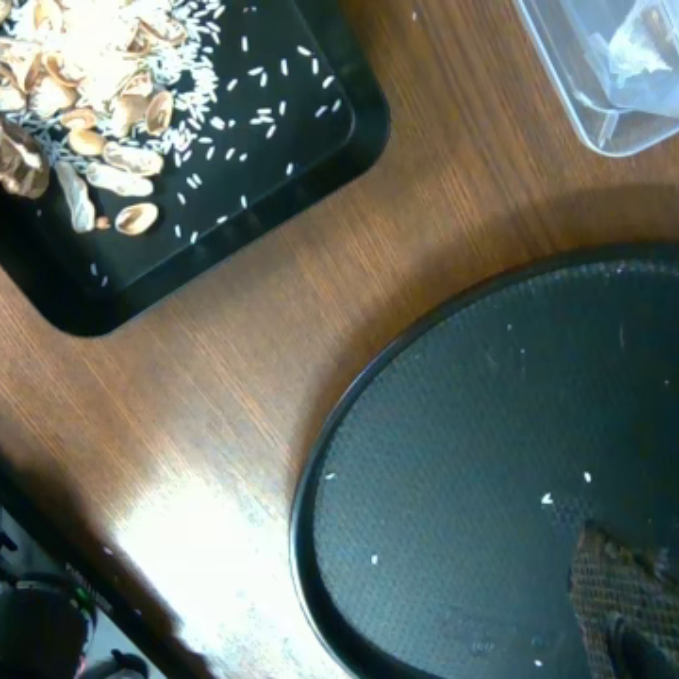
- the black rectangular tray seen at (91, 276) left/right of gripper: left
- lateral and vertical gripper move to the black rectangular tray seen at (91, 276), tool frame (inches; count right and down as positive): -4.0, 1.6
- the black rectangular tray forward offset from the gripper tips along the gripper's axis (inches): 9.4
